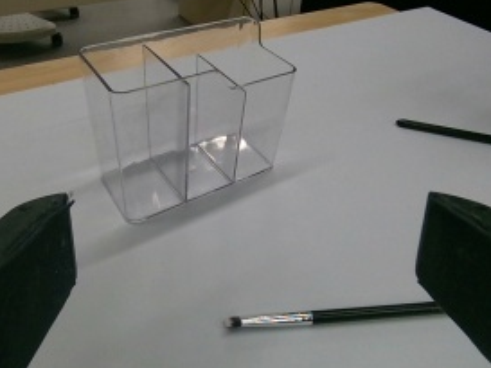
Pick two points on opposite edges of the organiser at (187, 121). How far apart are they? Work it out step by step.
Real size ≈ 11.3 cm
Edges: (179, 29), (212, 191)
Size in the image = √((212 − 179)² + (191 − 29)²) = 165 px
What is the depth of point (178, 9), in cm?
216.3
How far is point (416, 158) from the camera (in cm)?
33.5
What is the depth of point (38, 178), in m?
0.29
